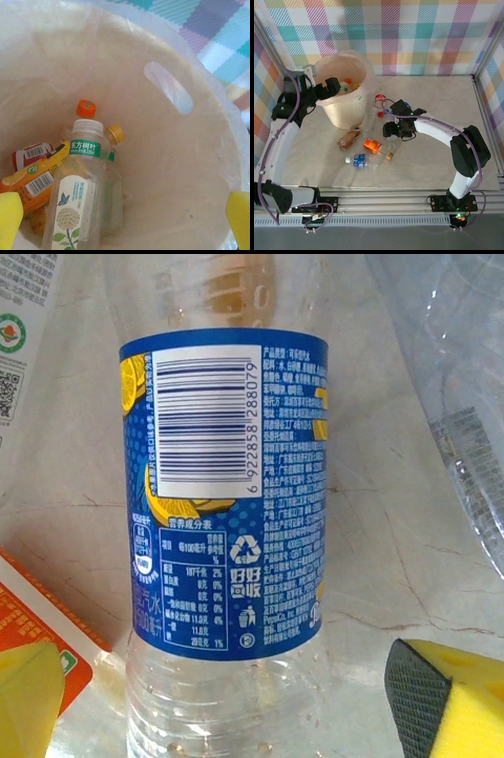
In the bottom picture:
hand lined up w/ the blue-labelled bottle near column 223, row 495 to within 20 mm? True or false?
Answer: False.
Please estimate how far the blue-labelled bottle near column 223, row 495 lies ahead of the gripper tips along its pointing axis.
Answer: ~1.7 cm.
